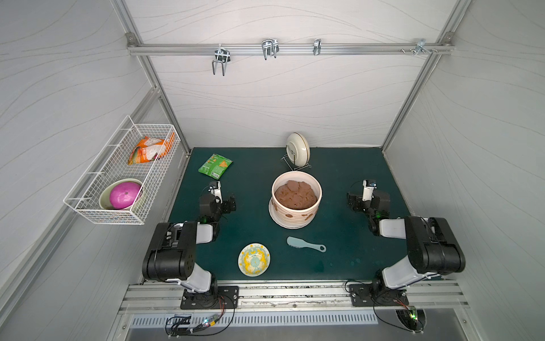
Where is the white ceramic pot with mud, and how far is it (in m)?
(295, 199), 0.890 m
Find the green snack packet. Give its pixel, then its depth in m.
(215, 166), 1.115 m
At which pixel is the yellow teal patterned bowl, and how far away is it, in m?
(253, 258), 0.831 m
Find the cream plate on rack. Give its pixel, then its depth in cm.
(298, 151), 101.2 cm
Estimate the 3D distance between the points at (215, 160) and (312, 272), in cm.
72.9
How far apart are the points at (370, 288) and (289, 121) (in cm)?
84.9
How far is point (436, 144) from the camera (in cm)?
87.4
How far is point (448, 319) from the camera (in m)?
0.714
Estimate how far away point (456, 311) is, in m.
0.729
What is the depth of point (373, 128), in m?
1.166
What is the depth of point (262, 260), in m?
0.826
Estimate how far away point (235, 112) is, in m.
1.093
